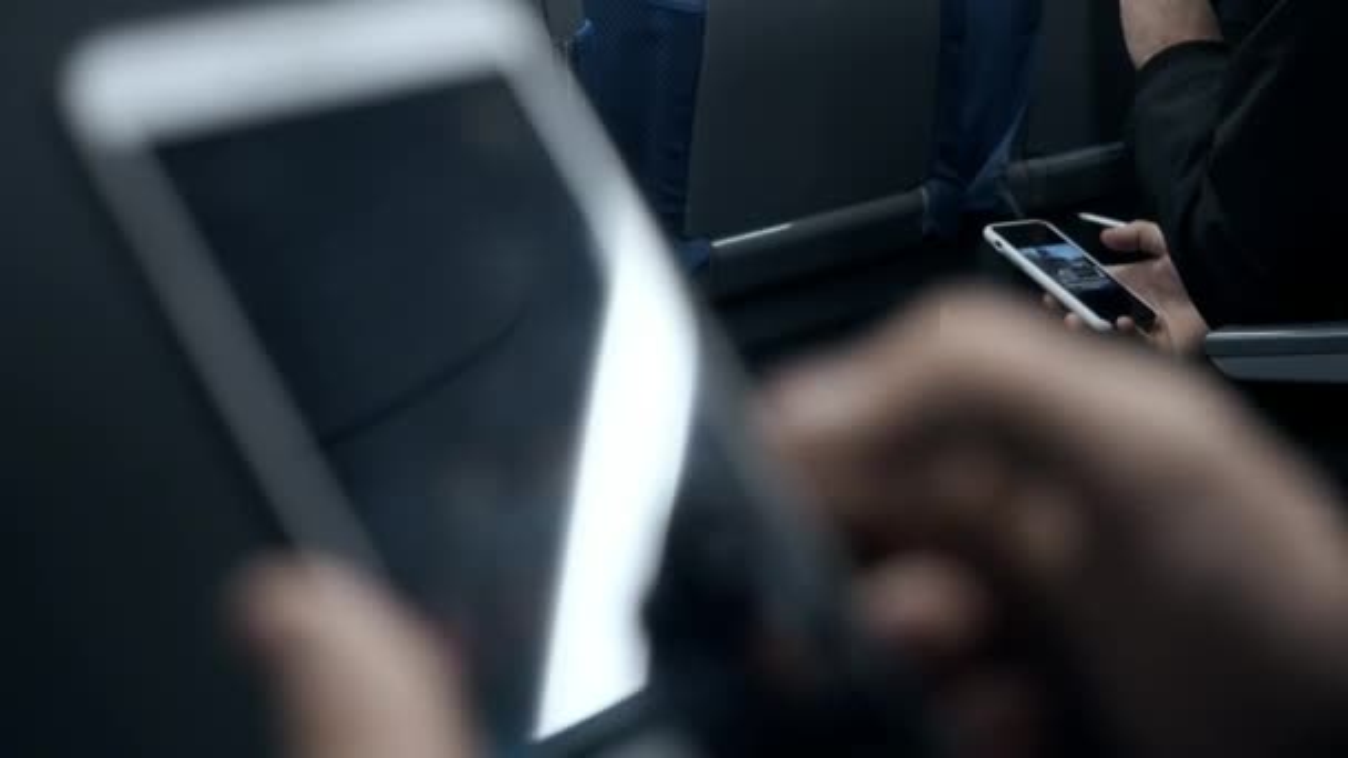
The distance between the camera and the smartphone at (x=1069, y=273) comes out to 141 cm.
